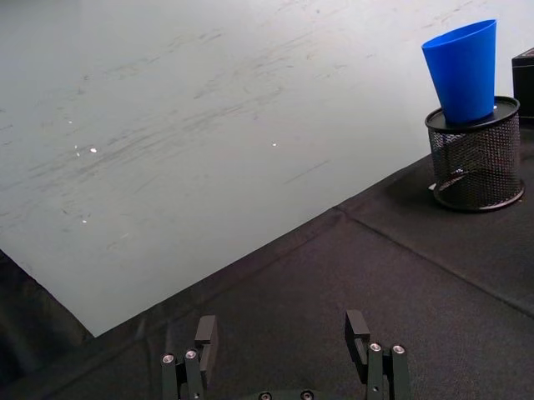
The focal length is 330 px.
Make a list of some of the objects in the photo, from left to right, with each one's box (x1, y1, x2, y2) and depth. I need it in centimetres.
1. blue plastic cup: [422, 20, 496, 124]; 30.1 cm
2. black mesh pen holder: [426, 97, 524, 212]; 33.1 cm

